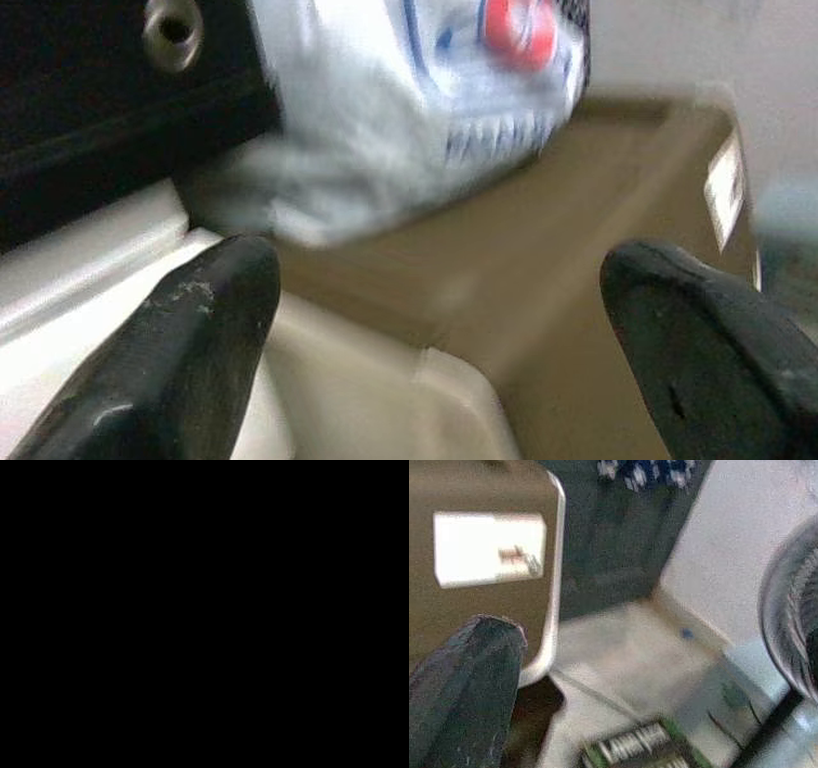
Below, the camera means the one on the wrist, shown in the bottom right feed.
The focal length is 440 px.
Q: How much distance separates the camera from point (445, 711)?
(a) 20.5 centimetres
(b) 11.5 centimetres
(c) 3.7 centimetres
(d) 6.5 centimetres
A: (d) 6.5 centimetres
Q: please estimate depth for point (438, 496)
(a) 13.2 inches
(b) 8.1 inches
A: (a) 13.2 inches
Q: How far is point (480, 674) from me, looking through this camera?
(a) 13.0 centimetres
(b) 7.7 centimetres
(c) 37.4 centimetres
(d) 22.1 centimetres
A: (b) 7.7 centimetres
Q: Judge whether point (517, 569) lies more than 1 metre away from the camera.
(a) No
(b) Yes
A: (a) No
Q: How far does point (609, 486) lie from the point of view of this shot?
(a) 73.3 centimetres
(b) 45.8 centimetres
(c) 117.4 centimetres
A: (c) 117.4 centimetres
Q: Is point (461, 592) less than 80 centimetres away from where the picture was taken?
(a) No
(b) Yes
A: (b) Yes
